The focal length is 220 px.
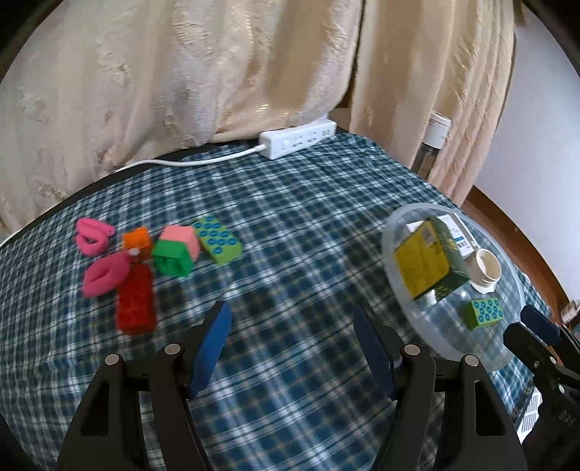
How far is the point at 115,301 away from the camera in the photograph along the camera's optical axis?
166 millimetres

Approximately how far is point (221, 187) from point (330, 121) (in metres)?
0.276

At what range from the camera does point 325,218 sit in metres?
0.264

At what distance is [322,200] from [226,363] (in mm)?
222

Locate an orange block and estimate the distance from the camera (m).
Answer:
[137,241], 0.195 m

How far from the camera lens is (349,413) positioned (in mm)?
126

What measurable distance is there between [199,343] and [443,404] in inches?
7.91

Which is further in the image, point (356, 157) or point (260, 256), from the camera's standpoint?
point (356, 157)

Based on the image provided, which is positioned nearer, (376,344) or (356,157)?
(376,344)

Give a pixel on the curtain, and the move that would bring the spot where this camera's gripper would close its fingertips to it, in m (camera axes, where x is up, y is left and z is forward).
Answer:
(181, 73), offset (0.272, 0.150, 0.080)

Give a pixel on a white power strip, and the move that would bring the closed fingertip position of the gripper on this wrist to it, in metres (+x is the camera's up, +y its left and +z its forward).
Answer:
(297, 140), offset (0.224, -0.013, 0.239)

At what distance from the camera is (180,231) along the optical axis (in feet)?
0.640

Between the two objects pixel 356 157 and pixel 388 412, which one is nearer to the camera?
pixel 388 412

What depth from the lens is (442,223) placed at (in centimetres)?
17.4

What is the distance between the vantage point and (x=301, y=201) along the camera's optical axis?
28.5cm

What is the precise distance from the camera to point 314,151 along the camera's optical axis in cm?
39.5

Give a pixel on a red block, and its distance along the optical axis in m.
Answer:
(135, 300), 0.153 m

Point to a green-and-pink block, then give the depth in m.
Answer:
(175,252), 0.177 m

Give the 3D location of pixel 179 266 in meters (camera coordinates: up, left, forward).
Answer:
(-0.019, 0.101, 0.184)

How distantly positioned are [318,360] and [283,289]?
7.0 centimetres

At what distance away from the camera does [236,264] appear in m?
0.211

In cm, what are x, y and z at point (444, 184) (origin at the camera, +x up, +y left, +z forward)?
(34.2, -86.1, 100.6)

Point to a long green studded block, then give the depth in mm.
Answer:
(217,239), 212 mm
